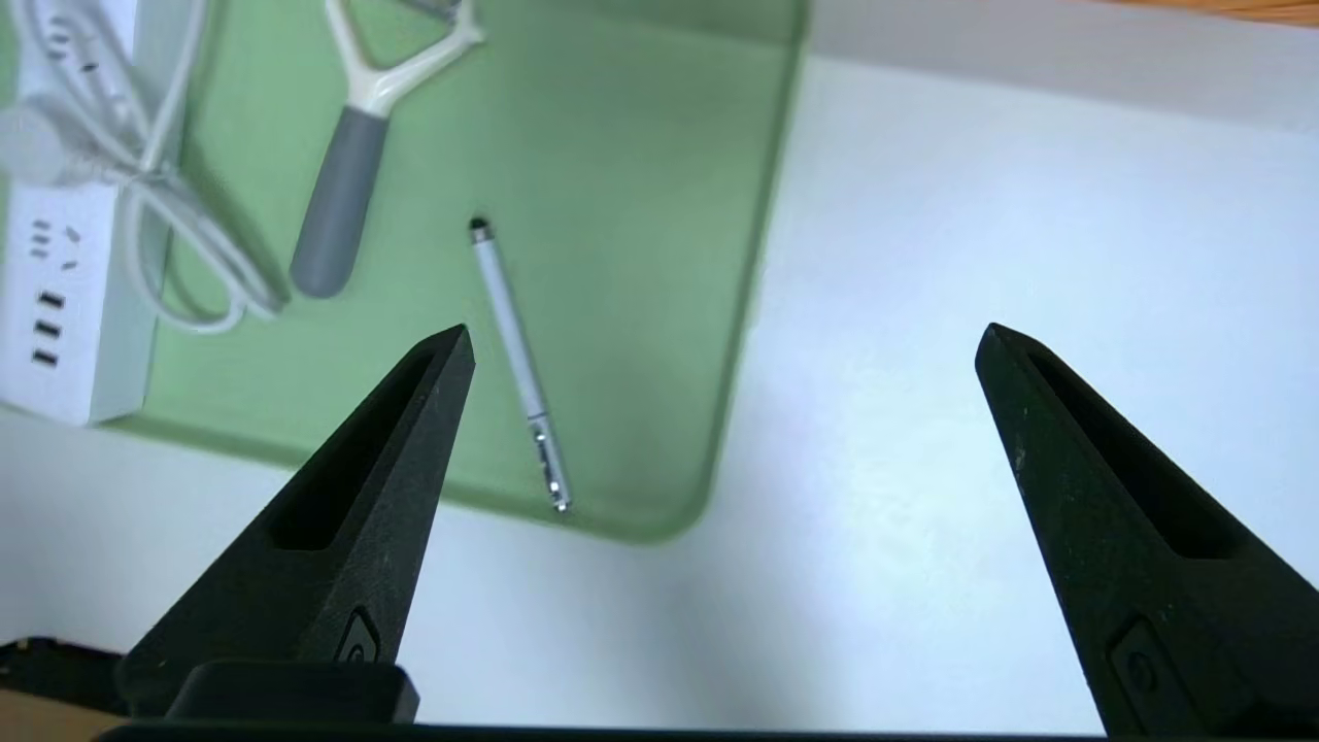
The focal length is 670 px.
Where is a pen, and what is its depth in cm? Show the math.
Location: (482, 235)
Edges: (476, 218), (566, 511)
Apparent size = sqrt((566 - 476)**2 + (511 - 218)**2) = 307 px
Real size ~ 14.3 cm
Depth = focal length * real size / apparent size = 670 * 14.3 / 307 = 31.2 cm
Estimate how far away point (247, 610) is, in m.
0.064
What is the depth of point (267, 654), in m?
0.060
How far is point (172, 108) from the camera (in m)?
0.273
